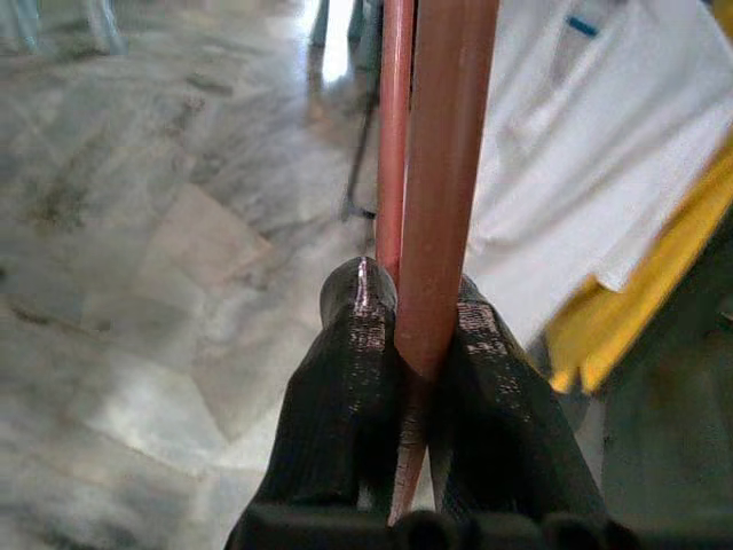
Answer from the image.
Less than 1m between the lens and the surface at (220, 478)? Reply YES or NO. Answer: YES
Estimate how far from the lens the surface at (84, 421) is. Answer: 0.824m
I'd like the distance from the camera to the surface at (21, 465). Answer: 0.777m
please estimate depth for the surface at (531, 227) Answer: 0.638m
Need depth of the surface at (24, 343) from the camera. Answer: 0.888m
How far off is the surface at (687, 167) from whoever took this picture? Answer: 0.474m
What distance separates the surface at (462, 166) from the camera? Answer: 0.061m
